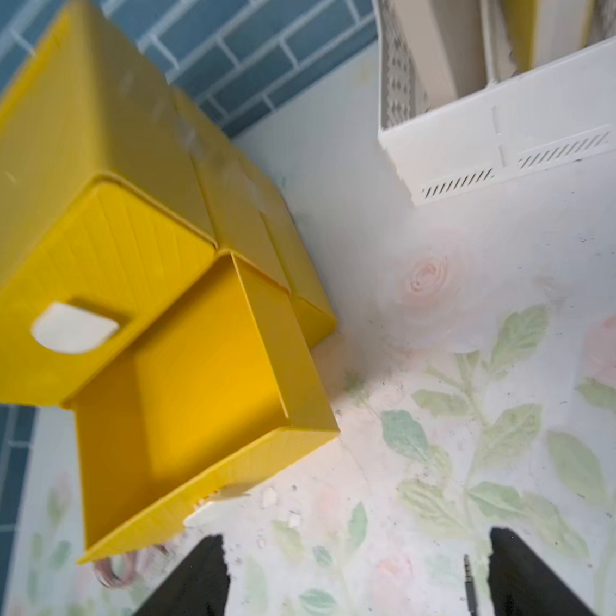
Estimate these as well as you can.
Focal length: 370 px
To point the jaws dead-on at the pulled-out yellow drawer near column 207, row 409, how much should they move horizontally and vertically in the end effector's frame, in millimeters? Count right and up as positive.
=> (-118, -96)
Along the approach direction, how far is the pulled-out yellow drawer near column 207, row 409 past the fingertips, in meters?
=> 0.182
